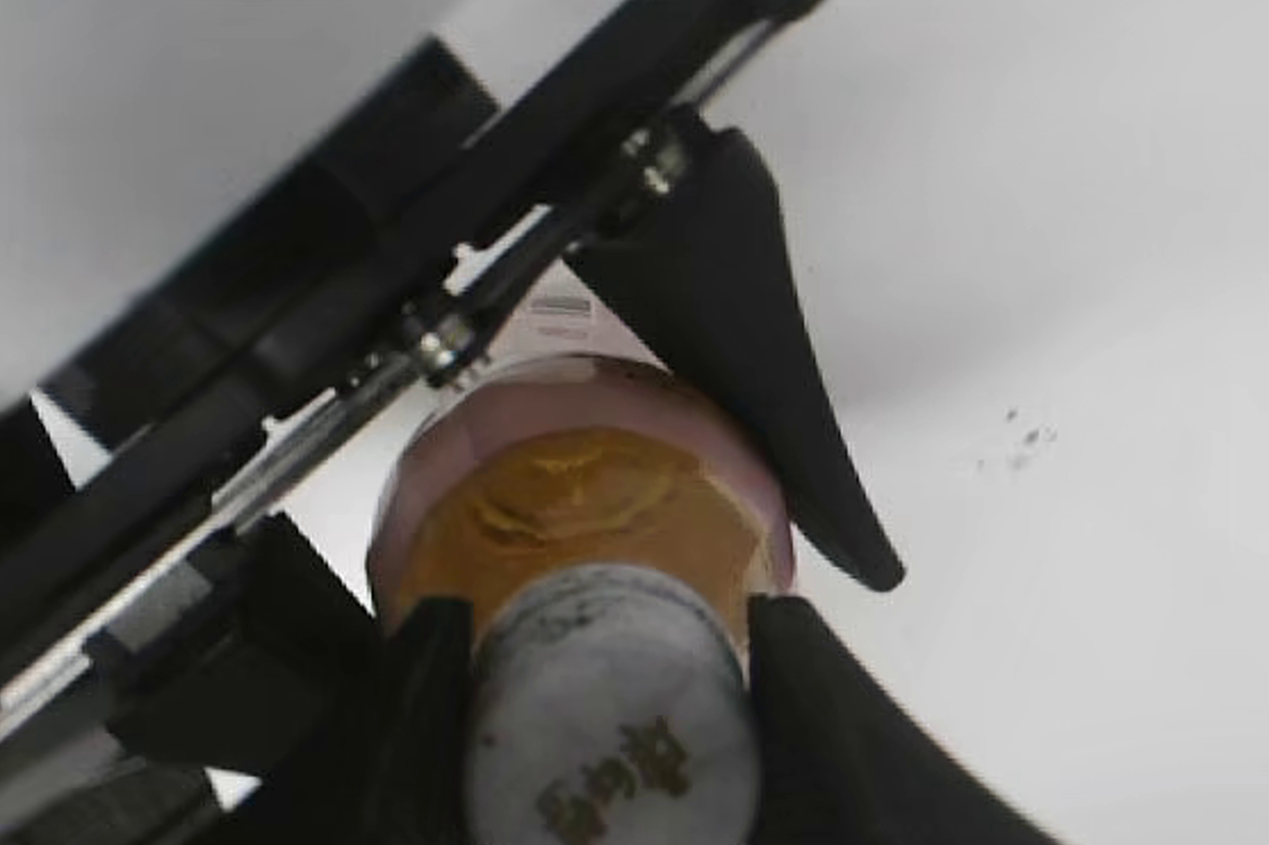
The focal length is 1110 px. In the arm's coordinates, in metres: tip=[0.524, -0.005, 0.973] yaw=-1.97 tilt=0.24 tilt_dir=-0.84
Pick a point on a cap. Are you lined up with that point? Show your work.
Cap: at (613, 743)
Spot straight below the gripper: (614, 688)
Error right in the picture ≈ -0.003 m
Error up in the picture ≈ 0.004 m
Picture right, in the arm's axes = (cos(yaw), sin(yaw)) = (cos(-1.97), sin(-1.97)) = (-0.389, -0.921)
Picture up, in the arm's axes = (-sin(yaw), cos(yaw)) = (0.921, -0.389)
Move = error right * picture right + error up * picture up = -0.003 * (-0.389, -0.921) + 0.004 * (0.921, -0.389) = (0.005, 0.001) m
New position = tip + move = (0.524, -0.005) + (0.005, 0.001) = (0.529, -0.004) m
Distance to move = sqrt(0.005^2 + 0.001^2) = 0.005 m
Lined up (within 0.02 m)? 0.005 < 0.02, so yes
